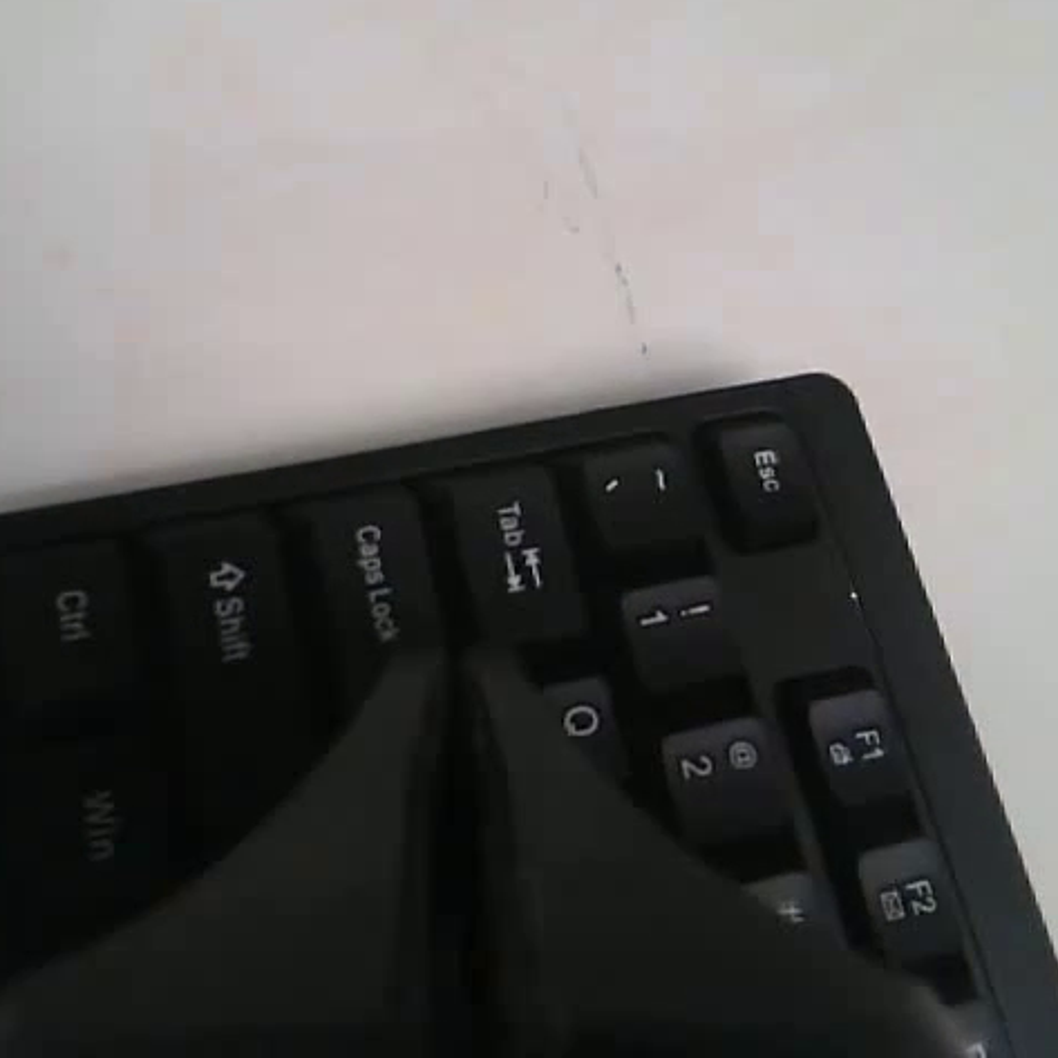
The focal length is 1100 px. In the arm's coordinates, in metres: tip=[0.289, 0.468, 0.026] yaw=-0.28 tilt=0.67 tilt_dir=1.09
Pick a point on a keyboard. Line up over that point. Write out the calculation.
Keyboard: at (106, 678)
Where the gripper would land: (398, 788)
Error right in the image ≈ -0.039 m
Error up in the image ≈ 0.012 m
Image right, in the arm's axes = (cos(yaw), sin(yaw)) = (cos(-0.28), sin(-0.28)) = (0.961, -0.276)
Image up, in the arm's axes = (-sin(yaw), cos(yaw)) = (0.276, 0.961)
Move = error right × image right + error up × image up = -0.039 × (0.961, -0.276) + 0.012 × (0.276, 0.961) = (-0.034, 0.022) m
Target = tip + move = (0.289, 0.468) + (-0.034, 0.022) = (0.255, 0.490) m
Distance to move = √((-0.034)² + 0.022²) = 0.040 m
Lined up to begin with (within 0.02 m)? 0.040 ≥ 0.02, so no
